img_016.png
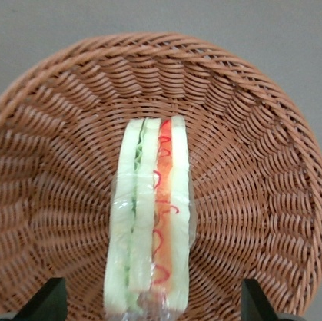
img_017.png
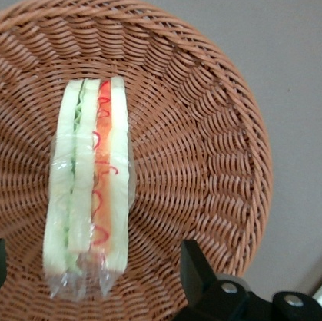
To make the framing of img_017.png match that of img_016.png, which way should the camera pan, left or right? Left.
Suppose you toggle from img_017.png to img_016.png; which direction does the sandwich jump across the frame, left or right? Right.
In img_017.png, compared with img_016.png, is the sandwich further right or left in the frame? Left.
